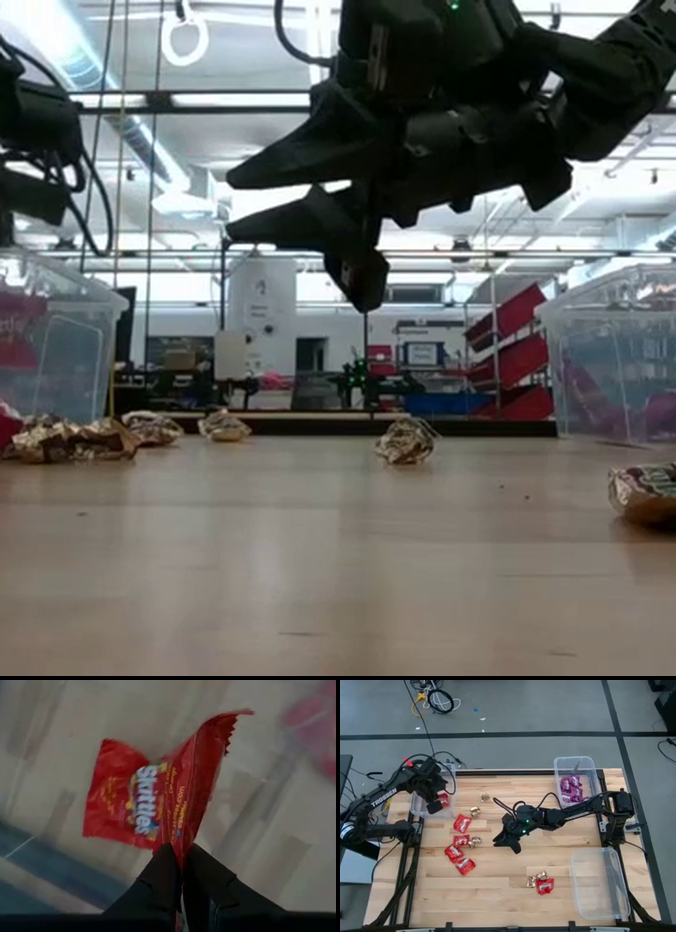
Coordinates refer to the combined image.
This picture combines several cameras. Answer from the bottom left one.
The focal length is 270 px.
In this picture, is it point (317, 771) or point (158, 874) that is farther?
point (317, 771)

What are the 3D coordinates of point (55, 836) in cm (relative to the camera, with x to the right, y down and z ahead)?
(-9.8, 2.7, 22.7)

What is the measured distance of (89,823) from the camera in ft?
0.699

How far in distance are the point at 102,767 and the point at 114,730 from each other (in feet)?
0.105

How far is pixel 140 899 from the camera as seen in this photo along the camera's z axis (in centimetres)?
6.2

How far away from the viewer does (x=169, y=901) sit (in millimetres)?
63

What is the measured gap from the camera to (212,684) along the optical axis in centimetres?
19.8

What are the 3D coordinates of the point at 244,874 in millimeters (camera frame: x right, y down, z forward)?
(61, 56, 222)

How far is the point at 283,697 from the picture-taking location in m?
0.197

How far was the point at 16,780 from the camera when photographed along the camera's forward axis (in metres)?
0.220

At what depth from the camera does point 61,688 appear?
0.670ft

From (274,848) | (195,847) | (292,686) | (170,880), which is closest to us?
(170,880)

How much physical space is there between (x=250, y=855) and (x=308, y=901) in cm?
6.1

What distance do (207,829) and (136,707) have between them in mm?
110

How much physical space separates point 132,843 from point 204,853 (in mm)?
128

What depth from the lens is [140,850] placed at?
0.735 feet

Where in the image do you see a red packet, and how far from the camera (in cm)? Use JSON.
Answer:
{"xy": [196, 774], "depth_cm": 9.2}

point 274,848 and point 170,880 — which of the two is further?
point 274,848
